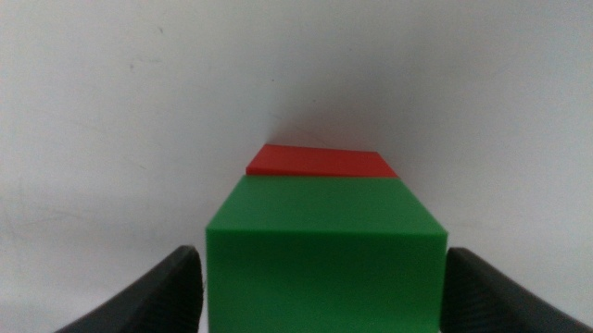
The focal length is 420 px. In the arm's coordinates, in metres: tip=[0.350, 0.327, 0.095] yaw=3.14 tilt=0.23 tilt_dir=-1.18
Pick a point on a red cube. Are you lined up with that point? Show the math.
Red cube: at (320, 161)
Spot straight below the gripper: (320, 277)
Offset right in the image: about -0.002 m
Offset up in the image: about 0.026 m
Image right, in the arm's axes = (cos(yaw), sin(yaw)) = (cos(3.14), sin(3.14)) = (-1.000, 0.002)
Image up, in the arm's axes = (-sin(yaw), cos(yaw)) = (-0.002, -1.000)
Move = offset right * image right + offset up * image up = -0.002 * (-1.000, 0.002) + 0.026 * (-0.002, -1.000) = (0.002, -0.026) m
Goal = tip + move = (0.350, 0.327) + (0.002, -0.026) = (0.352, 0.301) m
Length of the move = sqrt(0.002^2 + (-0.026)^2) = 0.026 m
Lined up (within 0.02 m)? 0.026 >= 0.02, so no
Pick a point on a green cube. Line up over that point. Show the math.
Green cube: at (323, 250)
Spot straight below the gripper: (320, 277)
Offset right in the image: about 0.002 m
Offset up in the image: about 0.013 m
Image right, in the arm's axes = (cos(yaw), sin(yaw)) = (cos(3.14), sin(3.14)) = (-1.000, 0.002)
Image up, in the arm's axes = (-sin(yaw), cos(yaw)) = (-0.002, -1.000)
Move = offset right * image right + offset up * image up = 0.002 * (-1.000, 0.002) + 0.013 * (-0.002, -1.000) = (-0.002, -0.013) m
Goal = tip + move = (0.350, 0.327) + (-0.002, -0.013) = (0.348, 0.314) m
Length of the move = sqrt((-0.002)^2 + (-0.013)^2) = 0.013 m
Already lined up (within 0.02 m)? 0.013 < 0.02, so yes
